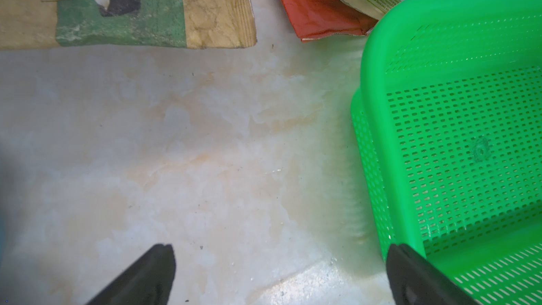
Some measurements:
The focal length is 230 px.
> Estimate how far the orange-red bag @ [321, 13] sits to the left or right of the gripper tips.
5.1 centimeters to the right
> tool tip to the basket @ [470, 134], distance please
approximately 29.1 centimeters
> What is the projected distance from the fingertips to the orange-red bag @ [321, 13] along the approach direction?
approximately 19.7 centimeters
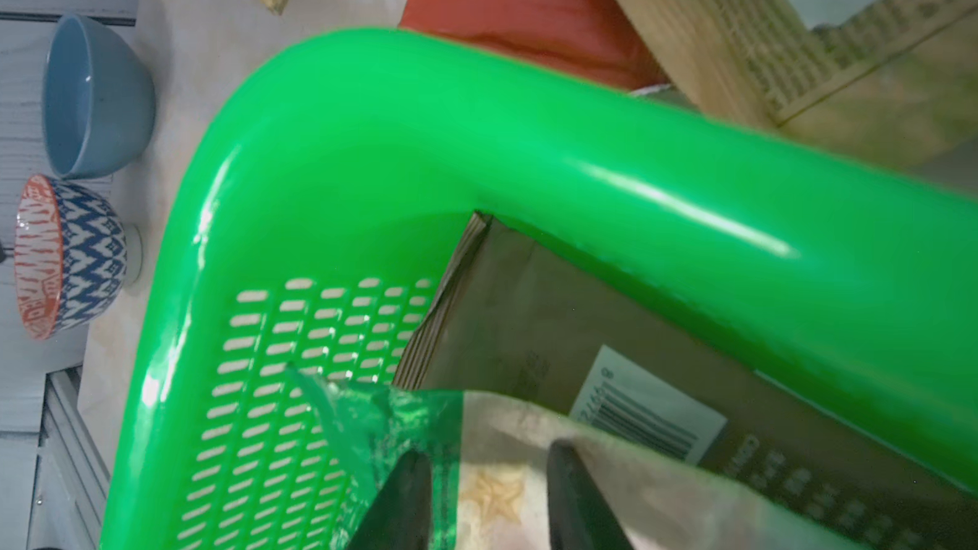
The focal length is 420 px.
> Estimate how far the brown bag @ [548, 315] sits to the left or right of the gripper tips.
1.5 centimeters to the right
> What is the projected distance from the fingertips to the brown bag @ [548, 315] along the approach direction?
approximately 2.5 centimeters
